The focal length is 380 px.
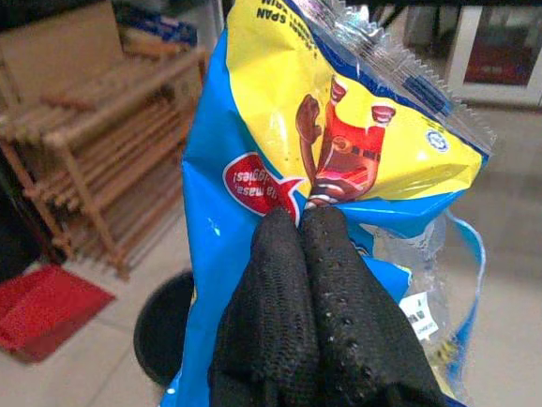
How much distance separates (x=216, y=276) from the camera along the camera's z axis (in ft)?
0.355

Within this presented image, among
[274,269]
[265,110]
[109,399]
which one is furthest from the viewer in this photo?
[109,399]

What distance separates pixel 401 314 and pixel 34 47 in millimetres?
1133

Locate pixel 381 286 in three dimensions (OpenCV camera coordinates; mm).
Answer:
(20, 15, 70)

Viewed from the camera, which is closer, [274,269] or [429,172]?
[274,269]

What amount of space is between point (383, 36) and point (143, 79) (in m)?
0.958

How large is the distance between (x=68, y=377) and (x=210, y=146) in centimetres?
92.6

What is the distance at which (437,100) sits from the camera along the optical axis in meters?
0.124

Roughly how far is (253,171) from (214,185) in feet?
0.042

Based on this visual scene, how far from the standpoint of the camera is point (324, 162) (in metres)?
0.108

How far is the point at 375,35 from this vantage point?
11.4cm

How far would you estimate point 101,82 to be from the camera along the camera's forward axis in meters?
0.964

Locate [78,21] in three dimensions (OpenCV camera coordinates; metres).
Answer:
(-0.531, -0.502, 1.030)

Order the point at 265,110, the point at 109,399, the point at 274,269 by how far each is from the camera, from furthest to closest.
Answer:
the point at 109,399, the point at 265,110, the point at 274,269

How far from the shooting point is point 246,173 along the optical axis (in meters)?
0.104

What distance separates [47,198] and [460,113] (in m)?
0.992

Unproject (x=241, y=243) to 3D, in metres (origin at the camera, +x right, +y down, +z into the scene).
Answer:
(-0.009, 0.011, 0.108)

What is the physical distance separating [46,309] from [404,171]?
106.3 centimetres

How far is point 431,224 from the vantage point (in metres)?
0.130

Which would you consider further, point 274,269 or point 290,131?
point 290,131

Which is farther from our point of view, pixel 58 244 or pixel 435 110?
pixel 58 244

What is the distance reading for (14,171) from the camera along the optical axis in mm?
900

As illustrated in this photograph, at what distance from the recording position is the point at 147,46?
43.79 inches
